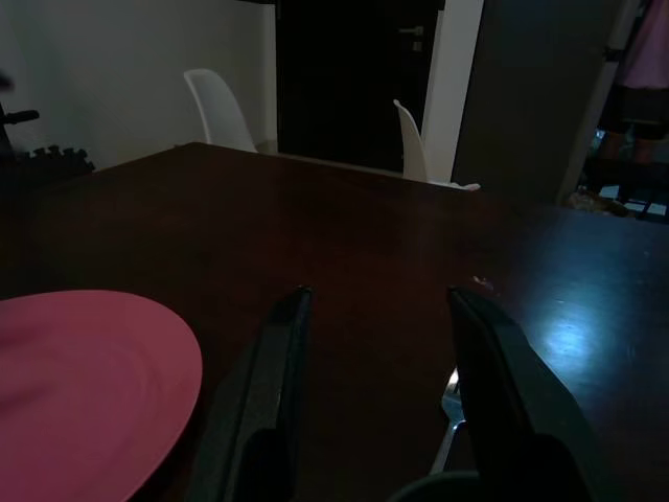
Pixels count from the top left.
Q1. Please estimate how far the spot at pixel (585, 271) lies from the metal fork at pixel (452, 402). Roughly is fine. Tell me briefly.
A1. I get 26 centimetres.

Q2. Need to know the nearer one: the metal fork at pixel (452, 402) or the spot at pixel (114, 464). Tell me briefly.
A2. The spot at pixel (114, 464) is closest.

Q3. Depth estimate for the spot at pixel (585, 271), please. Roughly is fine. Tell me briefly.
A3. Roughly 43 centimetres from the viewpoint.

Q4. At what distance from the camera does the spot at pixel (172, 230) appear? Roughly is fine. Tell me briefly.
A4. It's about 47 centimetres away.

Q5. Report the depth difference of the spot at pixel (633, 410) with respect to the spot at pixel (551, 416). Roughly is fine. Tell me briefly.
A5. By about 21 centimetres.

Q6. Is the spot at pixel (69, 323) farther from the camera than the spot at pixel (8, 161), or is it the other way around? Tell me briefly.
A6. The spot at pixel (8, 161) lies farther out.

